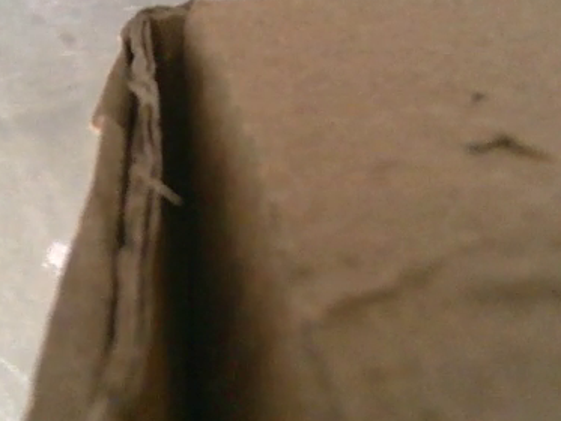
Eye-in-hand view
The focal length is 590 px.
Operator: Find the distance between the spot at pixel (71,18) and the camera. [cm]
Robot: Approximately 8.9 centimeters
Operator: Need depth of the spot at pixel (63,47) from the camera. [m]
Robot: Approximately 0.091 meters
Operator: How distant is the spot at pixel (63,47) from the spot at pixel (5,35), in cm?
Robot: Approximately 0.9 centimeters
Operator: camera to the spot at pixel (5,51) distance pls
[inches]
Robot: Approximately 3.5 inches
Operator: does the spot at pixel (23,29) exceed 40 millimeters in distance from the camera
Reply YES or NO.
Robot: YES
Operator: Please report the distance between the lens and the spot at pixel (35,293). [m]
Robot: Approximately 0.112 meters
